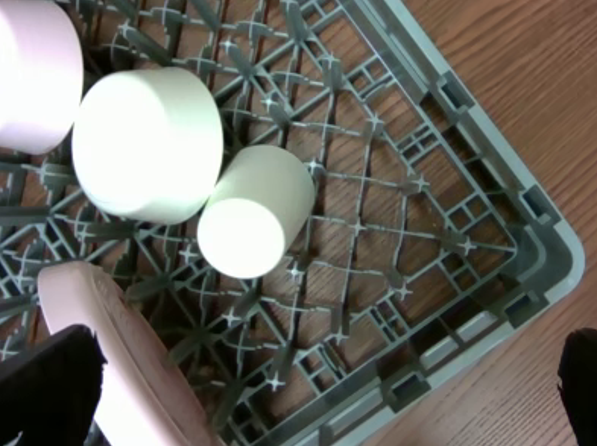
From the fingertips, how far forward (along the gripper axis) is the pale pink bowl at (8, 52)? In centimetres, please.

25.5

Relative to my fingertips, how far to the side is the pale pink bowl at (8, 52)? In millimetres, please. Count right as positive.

-215

